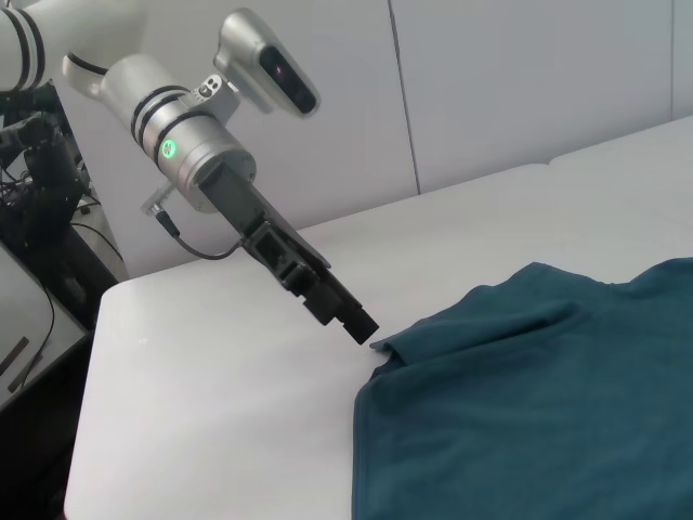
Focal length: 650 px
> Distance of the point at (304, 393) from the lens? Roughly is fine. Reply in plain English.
Its depth is about 536 mm.
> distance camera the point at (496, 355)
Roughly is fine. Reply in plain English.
521 mm.
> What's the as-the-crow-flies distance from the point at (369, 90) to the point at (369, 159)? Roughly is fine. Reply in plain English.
It comes to 90 mm.
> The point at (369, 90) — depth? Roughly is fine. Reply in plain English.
Depth: 825 mm.
